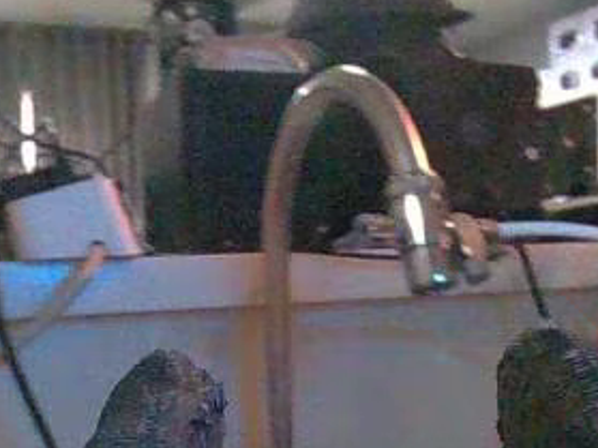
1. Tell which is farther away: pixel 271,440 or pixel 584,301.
pixel 584,301
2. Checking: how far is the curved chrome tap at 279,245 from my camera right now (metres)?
0.525 meters
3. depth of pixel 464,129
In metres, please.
0.678 meters
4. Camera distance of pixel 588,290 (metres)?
0.665 meters
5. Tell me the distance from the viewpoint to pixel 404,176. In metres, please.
0.383 meters
